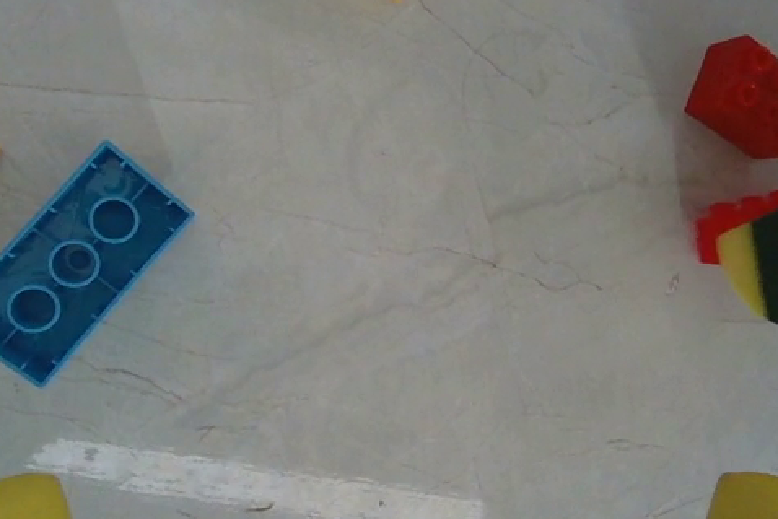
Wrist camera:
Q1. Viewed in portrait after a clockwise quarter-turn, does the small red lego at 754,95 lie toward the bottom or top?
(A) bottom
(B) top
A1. (A) bottom

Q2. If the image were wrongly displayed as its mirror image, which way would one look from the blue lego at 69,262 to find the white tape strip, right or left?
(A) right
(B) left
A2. (B) left

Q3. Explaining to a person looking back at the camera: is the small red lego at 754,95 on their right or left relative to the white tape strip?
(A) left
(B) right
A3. (A) left

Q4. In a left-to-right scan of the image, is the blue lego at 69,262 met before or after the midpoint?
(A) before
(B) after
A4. (A) before

